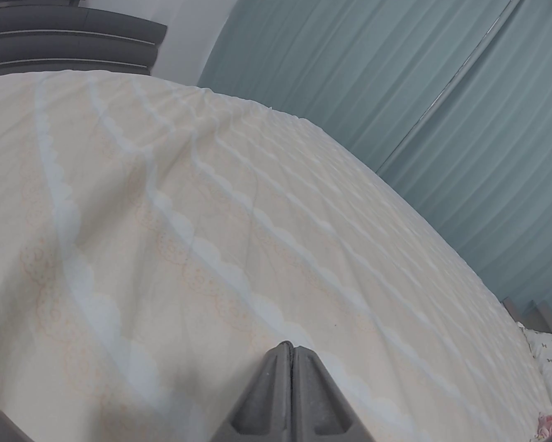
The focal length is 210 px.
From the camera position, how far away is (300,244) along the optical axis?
0.20 m

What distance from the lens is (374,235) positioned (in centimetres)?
32.7

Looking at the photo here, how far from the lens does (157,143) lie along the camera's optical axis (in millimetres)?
193

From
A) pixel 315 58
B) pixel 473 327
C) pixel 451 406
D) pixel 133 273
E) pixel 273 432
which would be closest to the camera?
pixel 273 432

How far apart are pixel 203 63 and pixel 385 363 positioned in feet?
7.44

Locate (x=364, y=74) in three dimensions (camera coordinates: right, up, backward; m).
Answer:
(0.515, 0.894, -1.103)

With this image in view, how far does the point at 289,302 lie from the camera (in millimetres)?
143

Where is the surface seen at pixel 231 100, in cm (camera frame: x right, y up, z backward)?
(-11.1, 29.5, -49.0)

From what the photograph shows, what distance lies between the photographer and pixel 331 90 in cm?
123.6

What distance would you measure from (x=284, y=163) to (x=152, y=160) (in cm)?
22.3

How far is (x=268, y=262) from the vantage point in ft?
0.53

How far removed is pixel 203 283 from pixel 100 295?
0.06 m

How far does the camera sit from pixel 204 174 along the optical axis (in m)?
0.21

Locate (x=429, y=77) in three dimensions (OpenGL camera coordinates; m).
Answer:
(0.839, 0.827, -0.914)

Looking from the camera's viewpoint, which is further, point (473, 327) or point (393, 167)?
point (393, 167)

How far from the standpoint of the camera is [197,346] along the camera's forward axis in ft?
0.31

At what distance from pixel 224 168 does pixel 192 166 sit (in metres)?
0.04

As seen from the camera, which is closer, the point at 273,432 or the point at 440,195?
the point at 273,432

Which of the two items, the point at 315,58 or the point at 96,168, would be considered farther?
the point at 315,58

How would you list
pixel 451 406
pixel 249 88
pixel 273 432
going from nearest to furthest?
pixel 273 432 → pixel 451 406 → pixel 249 88

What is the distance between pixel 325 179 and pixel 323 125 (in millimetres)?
1093

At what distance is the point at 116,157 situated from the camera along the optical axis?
15.8 centimetres

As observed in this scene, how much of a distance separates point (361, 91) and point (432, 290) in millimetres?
1258
